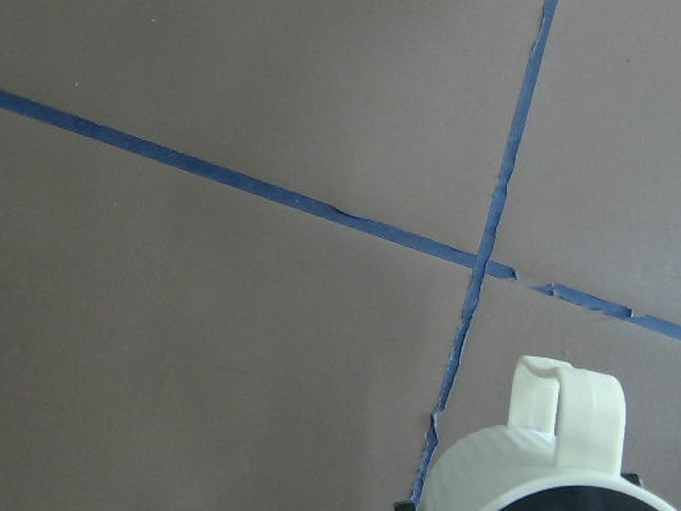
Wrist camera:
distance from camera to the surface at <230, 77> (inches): 15.5
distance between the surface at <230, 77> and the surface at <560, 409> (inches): 11.1
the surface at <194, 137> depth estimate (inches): 15.3
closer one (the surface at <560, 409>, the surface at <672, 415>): surface at <560, 409>
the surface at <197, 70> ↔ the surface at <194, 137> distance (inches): 1.7
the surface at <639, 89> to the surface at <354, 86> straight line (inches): 8.7
